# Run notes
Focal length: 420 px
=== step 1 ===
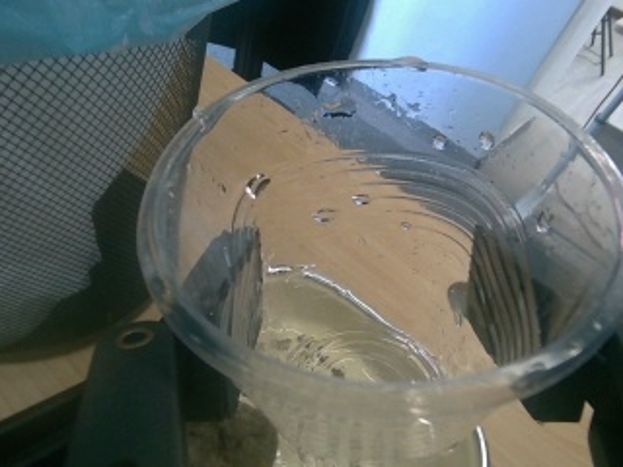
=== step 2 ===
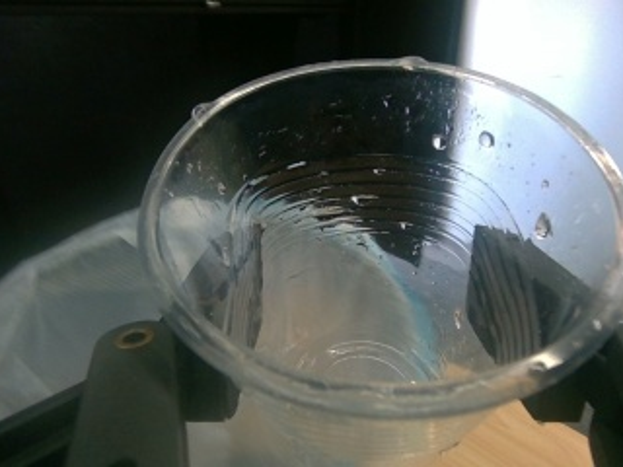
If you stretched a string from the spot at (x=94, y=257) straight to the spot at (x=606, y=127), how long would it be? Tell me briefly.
About 62.7 inches, straight-line.
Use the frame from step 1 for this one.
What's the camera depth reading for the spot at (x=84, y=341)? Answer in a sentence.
It's 11.6 inches away.
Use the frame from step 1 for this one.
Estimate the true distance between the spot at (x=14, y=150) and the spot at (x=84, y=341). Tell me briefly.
Around 6.3 inches.
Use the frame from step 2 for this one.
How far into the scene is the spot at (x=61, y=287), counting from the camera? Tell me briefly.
Estimated at 11.0 inches.
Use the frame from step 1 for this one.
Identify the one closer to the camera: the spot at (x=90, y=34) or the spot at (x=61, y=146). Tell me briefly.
The spot at (x=90, y=34), I think.
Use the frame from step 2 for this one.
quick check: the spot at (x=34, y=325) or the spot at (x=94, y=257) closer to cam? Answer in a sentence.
The nearer one is the spot at (x=34, y=325).
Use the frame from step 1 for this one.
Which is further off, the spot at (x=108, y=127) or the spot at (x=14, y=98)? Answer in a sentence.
The spot at (x=108, y=127) is the more distant one.
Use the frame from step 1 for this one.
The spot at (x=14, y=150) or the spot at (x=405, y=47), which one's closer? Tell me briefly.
Should be the spot at (x=14, y=150).
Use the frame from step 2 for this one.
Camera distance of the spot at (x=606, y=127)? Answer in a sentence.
I'd estimate 53.3 inches.
